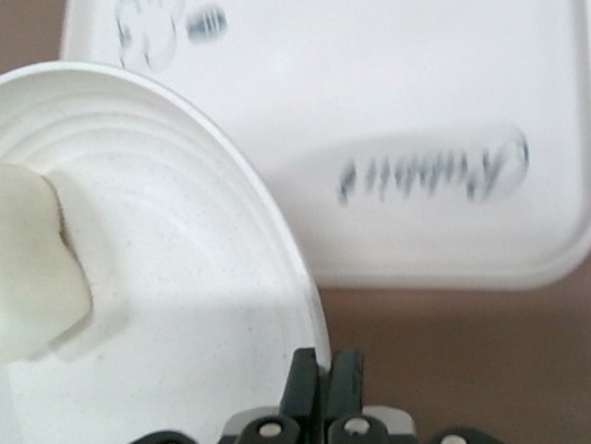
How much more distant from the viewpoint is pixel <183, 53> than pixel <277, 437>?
20.0 centimetres.
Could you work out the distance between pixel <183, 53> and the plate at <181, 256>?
Somewhere around 15.7 centimetres.
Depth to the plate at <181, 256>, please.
I'd say 20.2 centimetres.
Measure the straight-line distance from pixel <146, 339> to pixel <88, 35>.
Looks like 23.1 centimetres.
